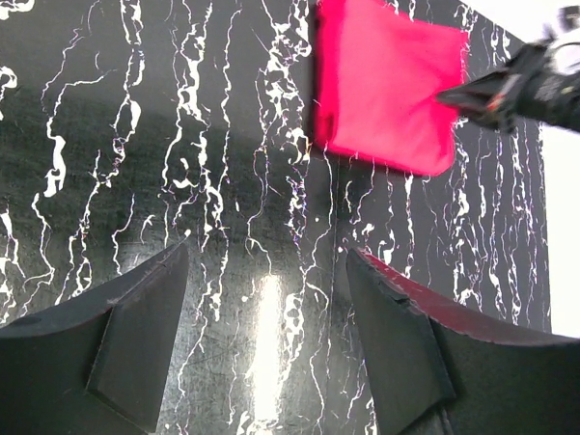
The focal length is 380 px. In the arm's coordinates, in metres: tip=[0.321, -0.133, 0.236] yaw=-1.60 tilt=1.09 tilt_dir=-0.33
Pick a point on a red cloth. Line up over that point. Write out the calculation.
Red cloth: pixel (383, 63)
Going straight down, the gripper lands at: (145, 258)
Error right in the image: about 0.274 m
Error up in the image: about 0.253 m
Image right, in the arm's axes = (cos(yaw), sin(yaw)) = (cos(-1.60), sin(-1.60)) = (-0.029, -1.000)
Image up, in the arm's axes = (-sin(yaw), cos(yaw)) = (1.000, -0.029)
Move = error right * image right + error up * image up = 0.274 * (-0.029, -1.000) + 0.253 * (1.000, -0.029) = (0.245, -0.281) m
Goal = tip + move = (0.321, -0.133) + (0.245, -0.281) = (0.566, -0.414) m
Length of the move = sqrt(0.245^2 + (-0.281)^2) = 0.373 m
Lined up before moving (within 0.02 m)? 0.373 >= 0.02, so no
